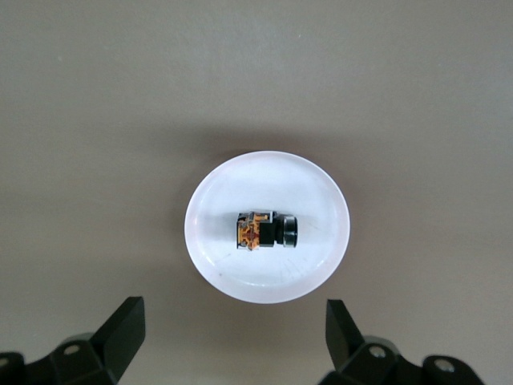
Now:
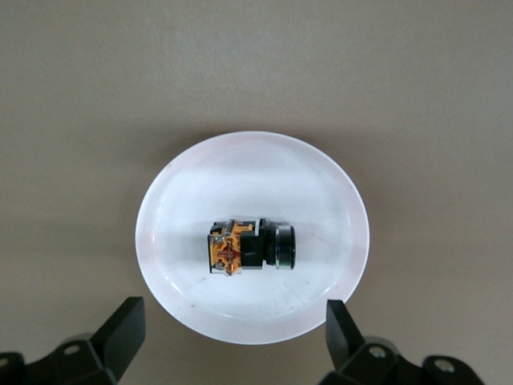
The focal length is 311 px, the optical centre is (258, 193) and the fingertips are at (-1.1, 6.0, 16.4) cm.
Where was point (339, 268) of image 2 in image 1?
[327, 249]
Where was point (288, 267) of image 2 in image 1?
[292, 246]
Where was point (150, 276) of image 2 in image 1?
[193, 251]
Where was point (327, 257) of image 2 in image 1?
[319, 241]
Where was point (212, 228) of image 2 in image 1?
[239, 217]
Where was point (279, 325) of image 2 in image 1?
[283, 289]
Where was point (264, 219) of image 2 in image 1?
[276, 212]
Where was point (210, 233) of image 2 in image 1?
[238, 220]
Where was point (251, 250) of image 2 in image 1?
[266, 233]
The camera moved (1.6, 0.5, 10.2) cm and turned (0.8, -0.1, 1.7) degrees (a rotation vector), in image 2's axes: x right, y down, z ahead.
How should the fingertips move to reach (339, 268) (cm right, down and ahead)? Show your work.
In image 1: (327, 249)
Lens distortion: small
Without the rotation = (327, 249) rotated by (-0.8, 0.1, -1.7) degrees = (329, 251)
Parallax in y = 251 − 268 = -17 px
Pixels from centre = 251 − 193 = 58 px
Depth = (focal length × move down − pixels from centre × move ahead) ÷ parallax = (311 × 0.5 − 58 × 10.2) ÷ (-17) = (155.5 − 591.6) ÷ (-17) = -436.1 ÷ (-17) = 25.7 cm
Right of the camera = (x − centre x) × depth ÷ focal length = (339 − 258) × 25.7 ÷ 311 = 6.7 cm
Down from the camera = (y − centre y) × depth ÷ focal length = (268 − 193) × 25.7 ÷ 311 = 6.2 cm
From the fingertips = (right, down, depth) − fingertips = (6.7, 6.2, 25.7) − (-1.1, 6.0, 16.4) = (7.8, 0.2, 9.3) cm
Would closing now pinch that exact spot? no
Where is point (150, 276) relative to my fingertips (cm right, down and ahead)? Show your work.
In image 1: (193, 251)
Lens distortion: small
Without the rotation = (193, 251) rotated by (-0.8, 0.1, -1.7) degrees = (195, 257)
Parallax in x = 195 − 150 = 45 px
Pixels from centre = 195 − 258 = -63 px
Depth = (focal length × move right − pixels from centre × move ahead) ÷ parallax = (311 × 1.6 − (-63) × 10.2) ÷ 45 = (497.6 − (-642.6)) ÷ 45 = 1140.2 ÷ 45 = 25.3 cm
Right of the camera = (x − centre x) × depth ÷ focal length = (150 − 258) × 25.3 ÷ 311 = -8.8 cm
Down from the camera = (y − centre y) × depth ÷ focal length = (276 − 193) × 25.3 ÷ 311 = 6.8 cm
From the fingertips = (right, down, depth) − fingertips = (-8.8, 6.8, 25.3) − (-1.1, 6.0, 16.4) = (-7.7, 0.8, 8.9) cm
Would closing now pinch that exact spot? no
